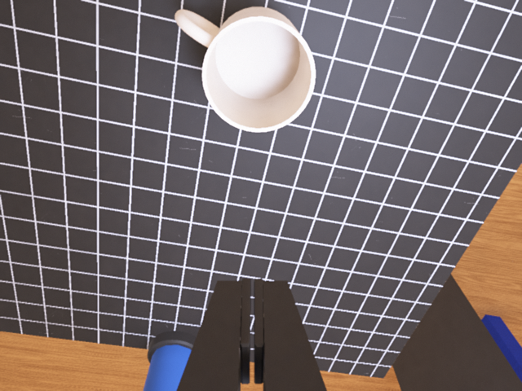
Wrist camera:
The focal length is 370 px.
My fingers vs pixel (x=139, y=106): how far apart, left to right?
126 mm left
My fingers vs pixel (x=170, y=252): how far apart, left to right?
117 mm left
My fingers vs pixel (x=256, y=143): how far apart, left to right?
2 mm right
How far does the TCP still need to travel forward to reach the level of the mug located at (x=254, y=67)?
328 mm
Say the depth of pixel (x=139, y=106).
407 mm
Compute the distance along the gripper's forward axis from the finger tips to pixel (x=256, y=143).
331 mm
